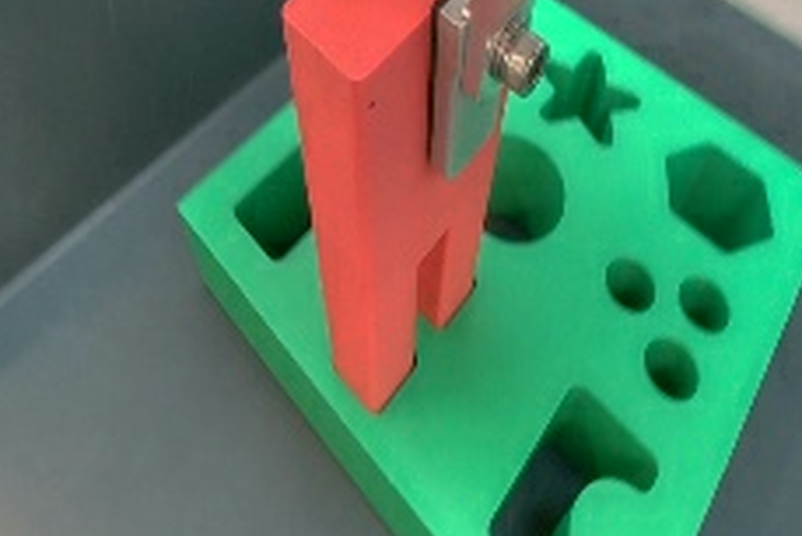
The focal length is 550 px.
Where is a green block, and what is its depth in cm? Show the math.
Location: (551, 457)
Edge pixels: (350, 468), (770, 147)
Apparent span = sqrt((770 - 350)^2 + (468 - 147)^2) = 529 px
Actual span: about 24.5 cm
Distance from the camera = focal length * actual span / apparent span = 550 * 24.5 / 529 = 25.5 cm
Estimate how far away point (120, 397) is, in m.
0.268
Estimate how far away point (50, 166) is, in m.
0.293
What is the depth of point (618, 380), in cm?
22.2
